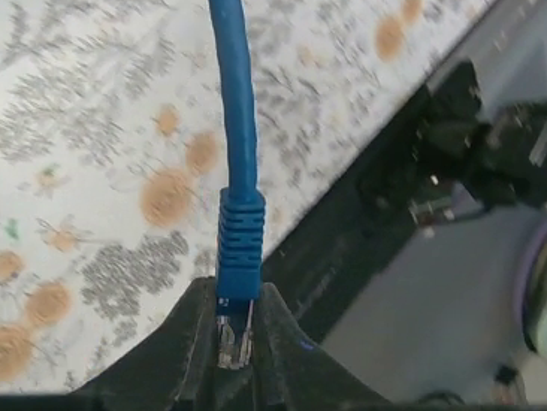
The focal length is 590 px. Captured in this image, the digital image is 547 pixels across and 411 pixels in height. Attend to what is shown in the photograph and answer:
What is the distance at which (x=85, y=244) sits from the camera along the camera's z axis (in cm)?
37.4

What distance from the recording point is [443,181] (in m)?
0.584

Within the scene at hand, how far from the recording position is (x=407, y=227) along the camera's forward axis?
624mm

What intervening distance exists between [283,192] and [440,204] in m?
0.209

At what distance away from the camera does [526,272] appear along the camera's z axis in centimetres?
83.1

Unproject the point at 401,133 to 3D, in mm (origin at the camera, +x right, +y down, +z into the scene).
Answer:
(122, -68, 571)

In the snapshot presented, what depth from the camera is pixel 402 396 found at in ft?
2.327

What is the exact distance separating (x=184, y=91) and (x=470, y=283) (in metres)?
0.504

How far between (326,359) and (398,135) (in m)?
0.498

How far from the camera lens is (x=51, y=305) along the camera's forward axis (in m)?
0.366

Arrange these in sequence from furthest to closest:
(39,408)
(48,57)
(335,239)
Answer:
(335,239) > (48,57) > (39,408)

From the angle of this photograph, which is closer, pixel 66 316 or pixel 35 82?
pixel 35 82

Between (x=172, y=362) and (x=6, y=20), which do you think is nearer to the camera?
(x=172, y=362)

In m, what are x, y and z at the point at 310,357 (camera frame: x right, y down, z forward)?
(0.006, 0.024, 0.091)

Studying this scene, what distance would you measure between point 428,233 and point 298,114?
257mm

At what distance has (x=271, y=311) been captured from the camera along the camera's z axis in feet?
0.372

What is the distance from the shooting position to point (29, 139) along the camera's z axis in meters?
0.333

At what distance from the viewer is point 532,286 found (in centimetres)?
82.9

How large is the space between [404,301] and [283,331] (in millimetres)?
581

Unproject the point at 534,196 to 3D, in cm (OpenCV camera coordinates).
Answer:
(21.7, -0.7, 50.0)

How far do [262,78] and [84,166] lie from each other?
0.154m

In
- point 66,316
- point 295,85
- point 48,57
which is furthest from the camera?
point 295,85

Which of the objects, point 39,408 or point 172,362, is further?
point 172,362
